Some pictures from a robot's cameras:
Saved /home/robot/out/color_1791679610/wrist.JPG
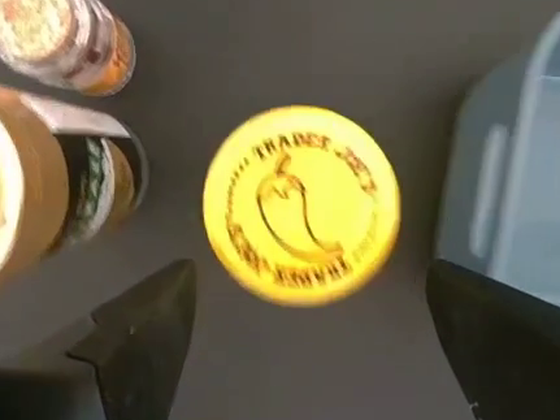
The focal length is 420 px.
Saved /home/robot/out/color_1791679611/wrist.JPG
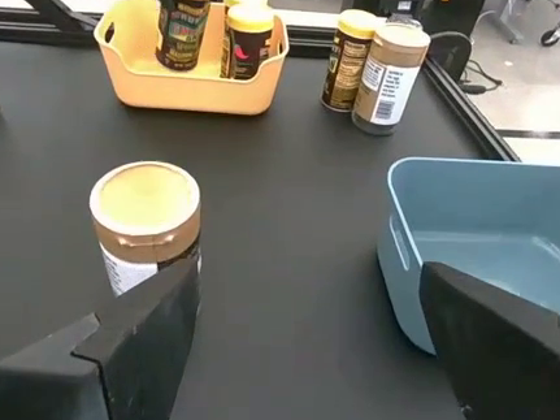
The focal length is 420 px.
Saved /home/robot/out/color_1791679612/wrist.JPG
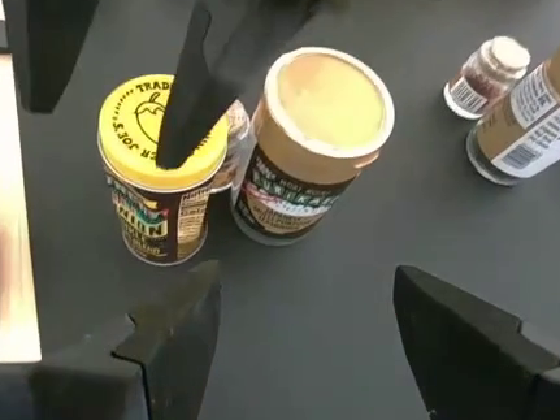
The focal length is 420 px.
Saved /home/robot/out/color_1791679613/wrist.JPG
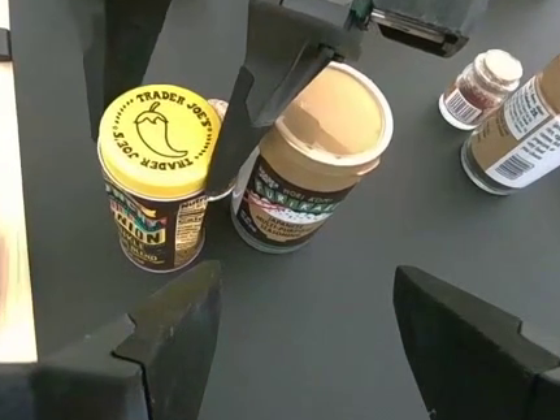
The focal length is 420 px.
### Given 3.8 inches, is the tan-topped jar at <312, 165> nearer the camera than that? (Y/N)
N

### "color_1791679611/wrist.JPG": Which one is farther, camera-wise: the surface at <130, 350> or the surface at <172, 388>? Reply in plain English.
Farther: the surface at <172, 388>

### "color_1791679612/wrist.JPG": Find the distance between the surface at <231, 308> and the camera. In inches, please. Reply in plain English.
Somewhere near 9.6 inches.

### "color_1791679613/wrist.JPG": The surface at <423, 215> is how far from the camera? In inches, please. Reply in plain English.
Approximately 12.3 inches.

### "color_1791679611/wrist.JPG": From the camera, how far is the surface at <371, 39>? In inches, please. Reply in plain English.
It's about 18.2 inches away.

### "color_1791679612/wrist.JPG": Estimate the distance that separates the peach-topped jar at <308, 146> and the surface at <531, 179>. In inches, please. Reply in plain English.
10.3 inches or so.

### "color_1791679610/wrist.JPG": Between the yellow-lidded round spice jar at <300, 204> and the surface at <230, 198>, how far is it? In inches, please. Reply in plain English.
0.7 inches or so.

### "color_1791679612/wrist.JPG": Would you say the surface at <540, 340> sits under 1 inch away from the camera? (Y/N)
N

